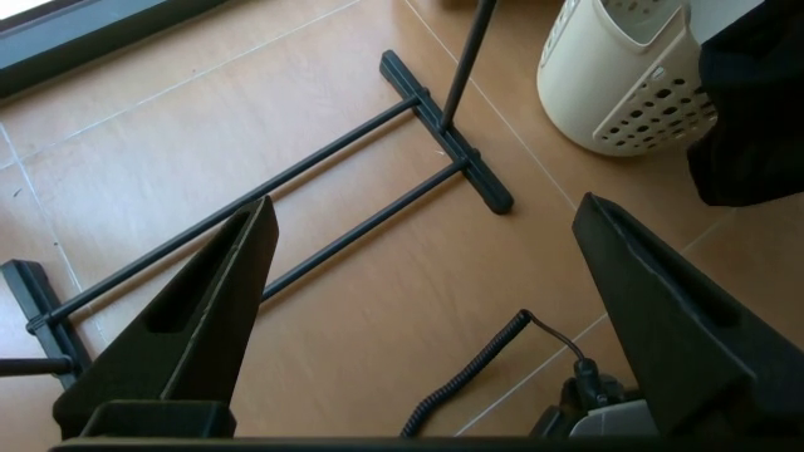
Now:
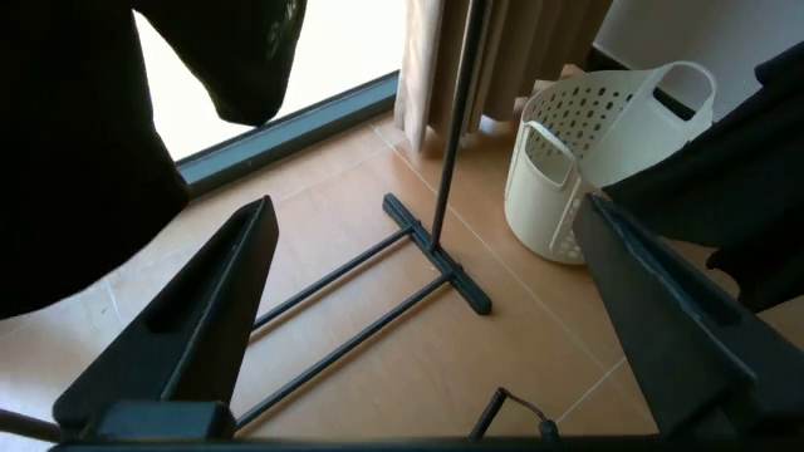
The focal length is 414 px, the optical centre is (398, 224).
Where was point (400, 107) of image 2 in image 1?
out of view
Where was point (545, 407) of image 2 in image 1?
[566, 328]
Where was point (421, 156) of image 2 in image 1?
[432, 2]
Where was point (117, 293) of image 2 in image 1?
[32, 171]
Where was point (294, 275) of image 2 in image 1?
[265, 155]
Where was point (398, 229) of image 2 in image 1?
[400, 100]
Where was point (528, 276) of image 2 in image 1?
[558, 169]
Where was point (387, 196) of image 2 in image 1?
[386, 54]
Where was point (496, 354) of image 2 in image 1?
[513, 262]
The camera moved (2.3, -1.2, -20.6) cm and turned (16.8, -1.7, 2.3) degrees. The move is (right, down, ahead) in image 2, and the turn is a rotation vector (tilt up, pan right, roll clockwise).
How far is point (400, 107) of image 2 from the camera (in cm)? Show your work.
Match in image 1: out of view, so can't triangulate
Estimated depth ≈ 113.8 cm
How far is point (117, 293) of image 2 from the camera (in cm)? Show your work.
Match in image 1: (32, 171)
Lens distortion: small
Without the rotation = (32, 171) rotated by (-16.8, 1.7, -2.3) degrees = (50, 308)
Parallax in x = 50 − 117 = -67 px
Pixels from centre = 50 − 398 = -348 px
Depth = (focal length × move right − pixels from centre × move ahead) / parallax = (414 × 2.3 − (-348) × (-20.6)) / (-67) = (952.2 − 7168.8) / (-67) = -6216.6 / (-67) = 92.8 cm
